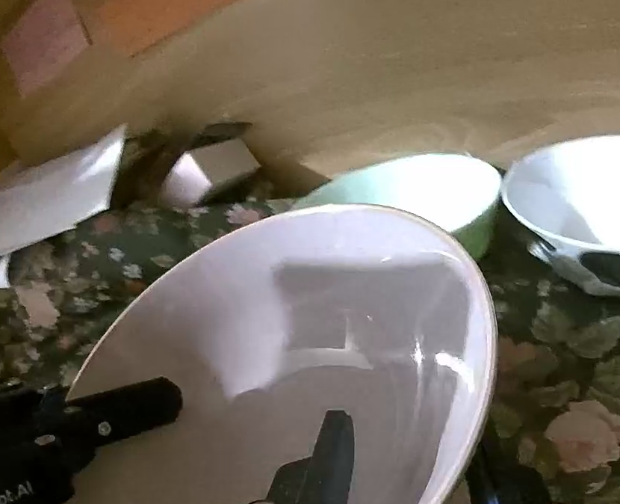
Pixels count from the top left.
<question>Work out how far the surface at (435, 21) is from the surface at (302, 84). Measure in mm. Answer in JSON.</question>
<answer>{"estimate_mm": 112}</answer>
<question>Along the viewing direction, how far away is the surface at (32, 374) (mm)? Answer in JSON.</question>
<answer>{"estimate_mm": 406}</answer>
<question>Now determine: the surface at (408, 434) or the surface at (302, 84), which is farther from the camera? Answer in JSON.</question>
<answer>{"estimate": "surface at (302, 84)"}</answer>
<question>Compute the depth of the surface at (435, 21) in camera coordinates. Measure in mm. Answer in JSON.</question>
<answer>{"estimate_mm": 276}</answer>
